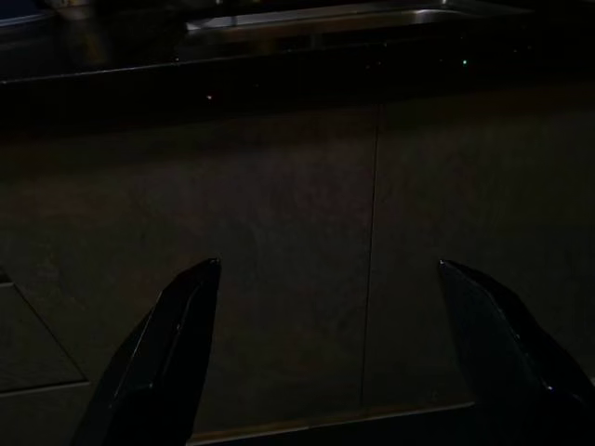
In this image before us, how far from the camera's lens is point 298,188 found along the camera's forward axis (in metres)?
0.47

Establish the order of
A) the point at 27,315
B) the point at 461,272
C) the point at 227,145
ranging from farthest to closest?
the point at 27,315
the point at 227,145
the point at 461,272

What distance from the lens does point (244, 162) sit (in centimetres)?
43.8

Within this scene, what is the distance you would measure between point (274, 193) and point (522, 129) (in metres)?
0.31

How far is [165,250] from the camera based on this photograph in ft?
1.63

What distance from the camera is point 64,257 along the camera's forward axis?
488 millimetres

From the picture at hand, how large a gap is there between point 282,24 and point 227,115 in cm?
50.7

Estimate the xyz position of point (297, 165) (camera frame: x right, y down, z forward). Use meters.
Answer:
(0.000, -0.058, 0.449)

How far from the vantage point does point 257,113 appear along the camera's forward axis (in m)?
0.41

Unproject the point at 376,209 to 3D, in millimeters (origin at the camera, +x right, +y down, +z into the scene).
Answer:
(105, -7, 500)

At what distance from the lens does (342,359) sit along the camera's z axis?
0.69 metres

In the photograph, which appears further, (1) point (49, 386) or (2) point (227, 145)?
(1) point (49, 386)

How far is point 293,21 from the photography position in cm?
81.2

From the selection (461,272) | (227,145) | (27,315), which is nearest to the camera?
(461,272)

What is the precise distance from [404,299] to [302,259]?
196 mm

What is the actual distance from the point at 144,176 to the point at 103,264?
0.15 metres

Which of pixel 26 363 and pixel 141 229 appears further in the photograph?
pixel 26 363

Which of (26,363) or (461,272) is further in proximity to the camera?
(26,363)

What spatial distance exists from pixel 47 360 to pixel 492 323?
28.30 inches

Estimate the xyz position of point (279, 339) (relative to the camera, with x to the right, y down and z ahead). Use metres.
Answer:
(-0.030, 0.211, 0.633)

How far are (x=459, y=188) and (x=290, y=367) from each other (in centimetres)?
43.0

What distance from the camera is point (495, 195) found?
0.51 metres

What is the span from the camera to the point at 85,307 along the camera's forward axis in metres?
0.54
